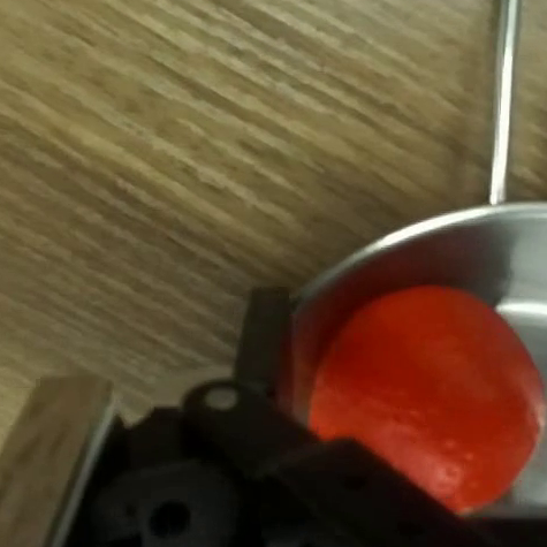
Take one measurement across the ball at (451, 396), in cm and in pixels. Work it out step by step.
Real size ≈ 4.7 cm
Edges: (331, 329), (538, 444)
Size in the image = √((538 − 331)² + (444 − 329)²) = 237 px
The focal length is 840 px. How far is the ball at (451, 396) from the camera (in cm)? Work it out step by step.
Depth = focal length × real size / size in the image = 840 × 4.7 / 237 = 16.7 cm
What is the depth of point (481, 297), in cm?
17.9
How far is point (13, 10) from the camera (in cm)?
17.0
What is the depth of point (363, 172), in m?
0.178
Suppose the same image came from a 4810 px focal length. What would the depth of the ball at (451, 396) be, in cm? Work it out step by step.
Depth = focal length × real size / size in the image = 4810 × 4.7 / 237 = 95.4 cm
